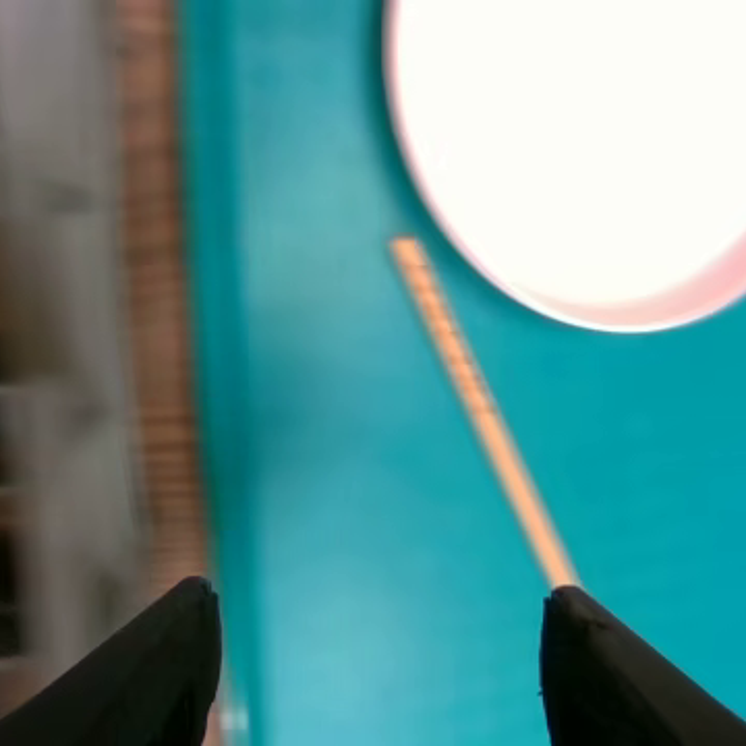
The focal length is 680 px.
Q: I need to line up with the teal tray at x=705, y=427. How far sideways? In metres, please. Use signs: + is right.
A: 0.142
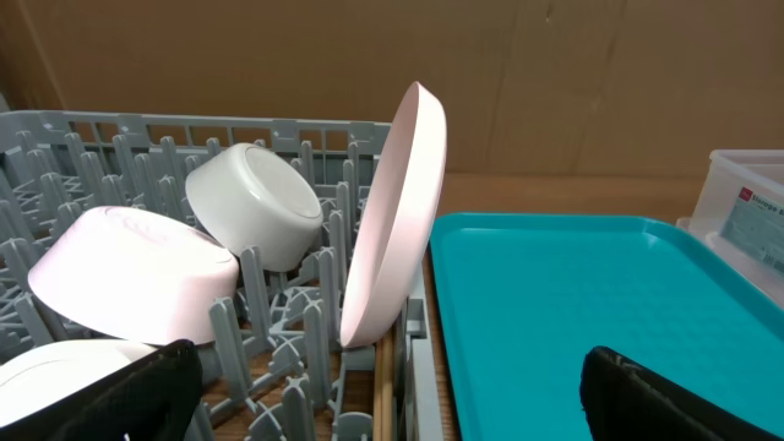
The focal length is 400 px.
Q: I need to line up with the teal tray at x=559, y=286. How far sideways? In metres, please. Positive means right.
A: 0.162
